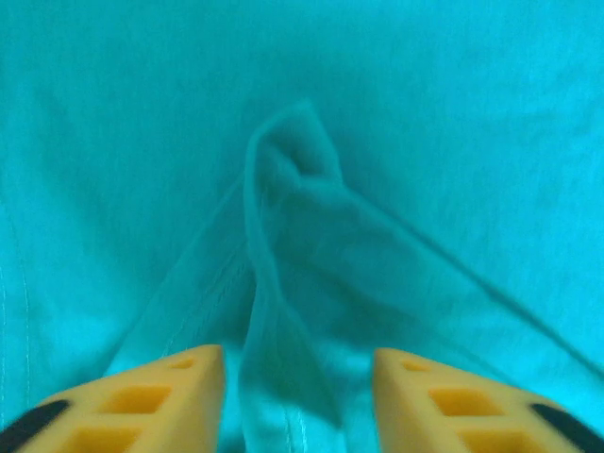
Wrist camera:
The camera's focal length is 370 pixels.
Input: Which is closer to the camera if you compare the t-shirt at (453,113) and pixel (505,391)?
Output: Pixel (505,391) is the nearer one.
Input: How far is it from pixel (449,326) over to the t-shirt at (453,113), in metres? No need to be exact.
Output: I get 0.06 m.
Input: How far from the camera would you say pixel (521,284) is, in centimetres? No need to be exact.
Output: 11 cm or so.
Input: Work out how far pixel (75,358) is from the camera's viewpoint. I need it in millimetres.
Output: Somewhere near 117 mm.
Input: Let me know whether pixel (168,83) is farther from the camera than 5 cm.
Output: Yep
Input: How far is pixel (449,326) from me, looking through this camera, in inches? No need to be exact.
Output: 4 in, roughly.
